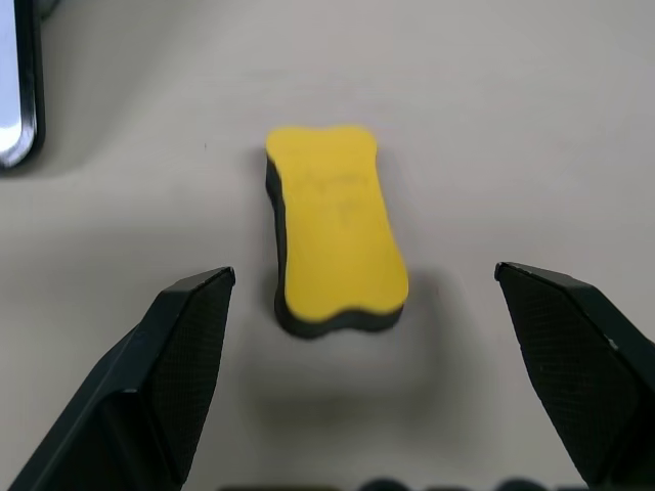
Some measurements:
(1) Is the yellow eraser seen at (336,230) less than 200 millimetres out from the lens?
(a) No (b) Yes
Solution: (b)
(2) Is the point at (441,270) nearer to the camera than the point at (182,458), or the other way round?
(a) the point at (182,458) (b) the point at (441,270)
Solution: (a)
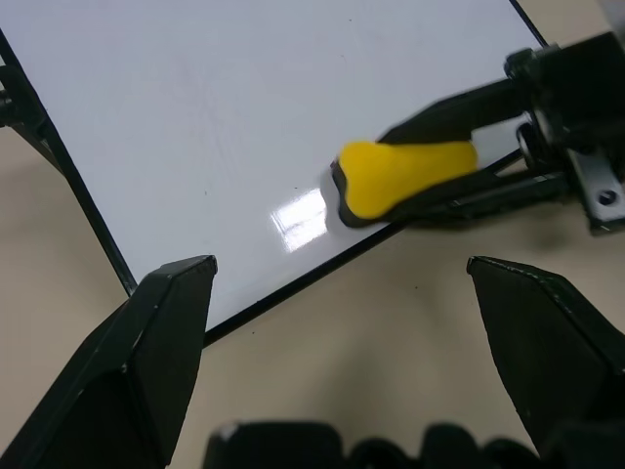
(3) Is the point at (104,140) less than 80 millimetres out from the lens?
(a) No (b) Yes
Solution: (a)
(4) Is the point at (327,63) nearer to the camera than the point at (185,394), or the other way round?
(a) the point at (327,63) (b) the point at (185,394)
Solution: (b)
